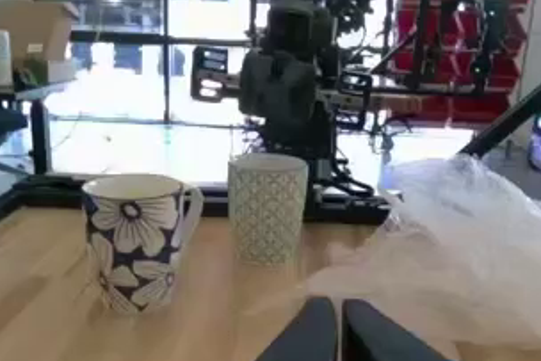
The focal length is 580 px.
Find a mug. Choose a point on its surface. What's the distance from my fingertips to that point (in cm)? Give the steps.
Where the fingertips would meet: pixel (343, 329), depth ≈ 11.0 cm
Mug: pixel (139, 207), depth ≈ 41.6 cm
Forward = object depth - fingertip depth = 41.6 - 11.0 = 30.6 cm
Right of the fingertips ≈ -11.8 cm
Down from the fingertips ≈ -3.4 cm
Straight-line distance = √(forward² + right² + down²) = √(30.6² + (-11.8)² + (-3.4)²) = 33.0 cm
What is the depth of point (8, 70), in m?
2.38
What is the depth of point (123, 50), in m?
3.67
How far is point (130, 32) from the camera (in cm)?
362.1
